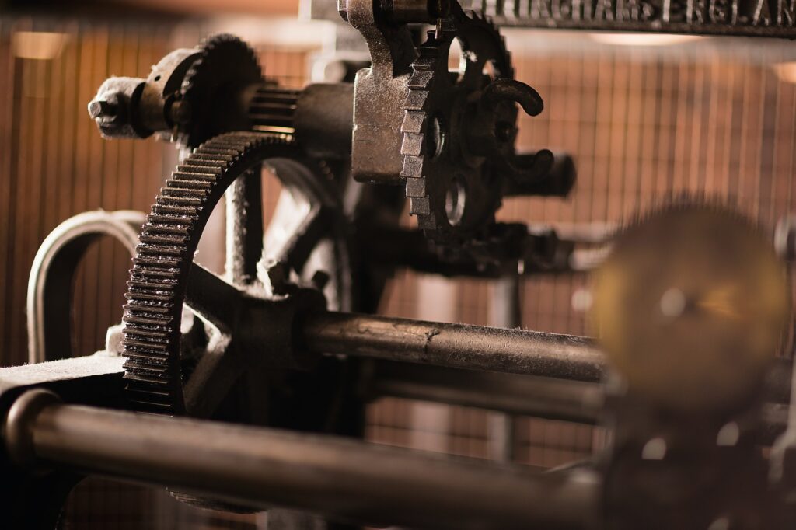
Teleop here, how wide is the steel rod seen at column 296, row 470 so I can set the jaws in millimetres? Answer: ~42 mm
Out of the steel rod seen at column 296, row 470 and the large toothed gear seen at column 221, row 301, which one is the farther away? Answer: the large toothed gear
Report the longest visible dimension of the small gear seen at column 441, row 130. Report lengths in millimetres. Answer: ~186 mm
